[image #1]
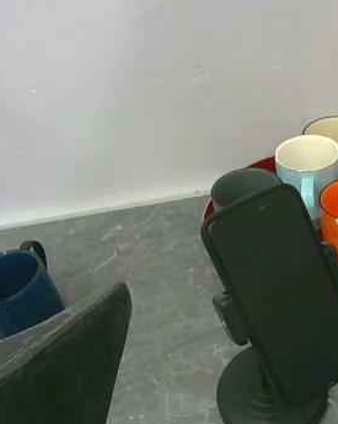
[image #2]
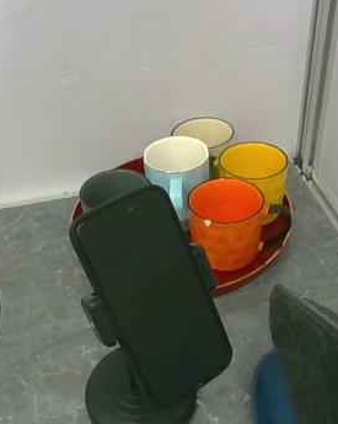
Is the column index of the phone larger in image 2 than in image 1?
No.
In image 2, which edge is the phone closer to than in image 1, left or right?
Left.
